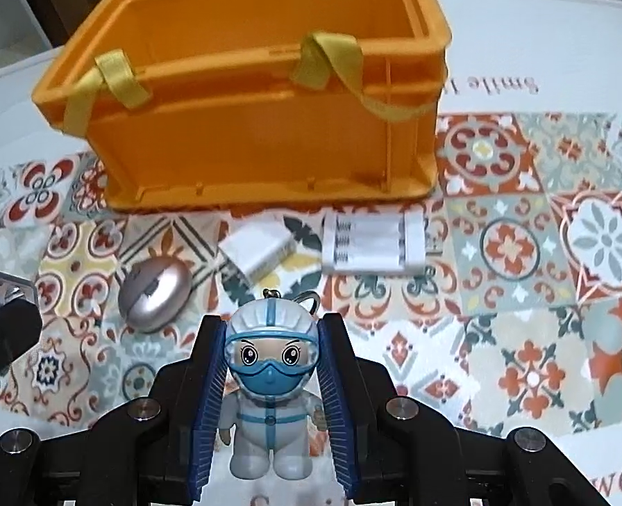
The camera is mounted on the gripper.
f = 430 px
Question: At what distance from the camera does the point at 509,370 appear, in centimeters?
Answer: It's 26.0 centimeters away.

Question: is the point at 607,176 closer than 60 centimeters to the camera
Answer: Yes

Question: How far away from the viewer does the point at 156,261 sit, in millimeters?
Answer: 304 millimeters, roughly.

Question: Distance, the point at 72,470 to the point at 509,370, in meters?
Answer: roughly 0.268 meters

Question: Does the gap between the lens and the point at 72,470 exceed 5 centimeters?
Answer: Yes

